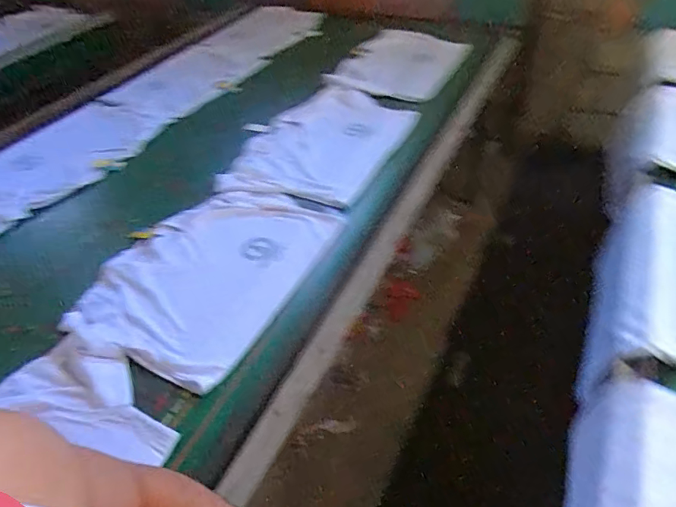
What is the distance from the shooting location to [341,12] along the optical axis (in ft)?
6.096

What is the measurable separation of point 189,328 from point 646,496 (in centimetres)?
77.2

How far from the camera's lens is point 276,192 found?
118.1 centimetres

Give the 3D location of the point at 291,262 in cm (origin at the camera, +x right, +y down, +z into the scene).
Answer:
(-10.1, 2.0, 103.0)

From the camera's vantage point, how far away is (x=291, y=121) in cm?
138.0

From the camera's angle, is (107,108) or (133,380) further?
(107,108)

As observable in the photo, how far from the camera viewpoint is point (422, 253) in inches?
40.44

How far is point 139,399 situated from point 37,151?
825mm

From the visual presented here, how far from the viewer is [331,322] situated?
88.6cm

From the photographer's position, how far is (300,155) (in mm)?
1311

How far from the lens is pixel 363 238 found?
1.084 meters

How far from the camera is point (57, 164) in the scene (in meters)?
1.247

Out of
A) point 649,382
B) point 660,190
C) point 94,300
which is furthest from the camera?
point 660,190

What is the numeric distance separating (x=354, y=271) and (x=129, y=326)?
18.04 inches

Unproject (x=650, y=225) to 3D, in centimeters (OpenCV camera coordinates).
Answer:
(68.2, -6.2, 102.4)

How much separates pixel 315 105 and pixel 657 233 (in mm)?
958

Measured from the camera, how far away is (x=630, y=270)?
3.197 ft

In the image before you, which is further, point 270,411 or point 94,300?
point 94,300

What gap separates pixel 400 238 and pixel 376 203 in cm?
14.8

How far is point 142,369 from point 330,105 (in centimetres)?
94.0

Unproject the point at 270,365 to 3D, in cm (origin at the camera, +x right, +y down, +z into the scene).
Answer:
(-11.9, 19.8, 82.9)

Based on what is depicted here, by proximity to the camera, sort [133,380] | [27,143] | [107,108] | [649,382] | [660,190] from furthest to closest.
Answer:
[107,108] → [27,143] → [660,190] → [133,380] → [649,382]

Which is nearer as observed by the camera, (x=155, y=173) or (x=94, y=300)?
(x=94, y=300)
